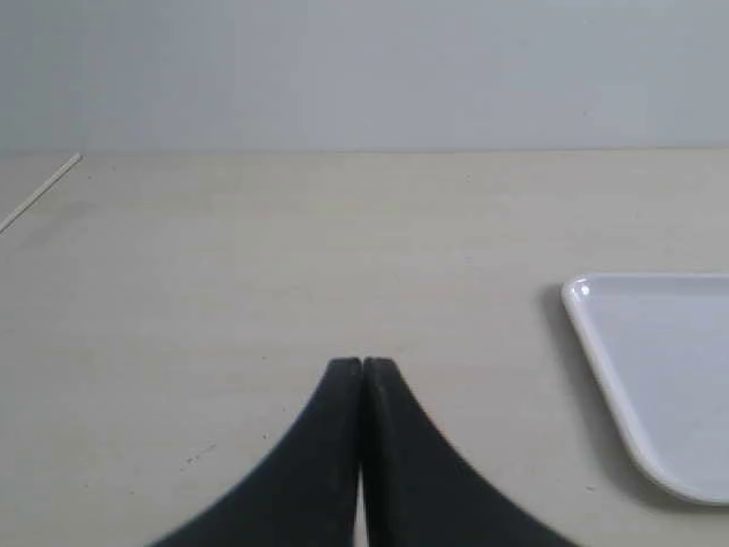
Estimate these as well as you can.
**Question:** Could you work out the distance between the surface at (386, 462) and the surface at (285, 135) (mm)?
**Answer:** Around 606 mm.

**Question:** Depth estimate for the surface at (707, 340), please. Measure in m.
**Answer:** Around 0.381 m.

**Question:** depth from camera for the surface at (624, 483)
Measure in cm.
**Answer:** Around 29.9 cm.

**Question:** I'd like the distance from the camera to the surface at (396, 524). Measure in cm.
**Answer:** Around 6.4 cm.

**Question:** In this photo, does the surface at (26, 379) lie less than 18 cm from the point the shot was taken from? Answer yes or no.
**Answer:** No.

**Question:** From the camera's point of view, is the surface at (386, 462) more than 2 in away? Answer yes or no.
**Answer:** Yes.

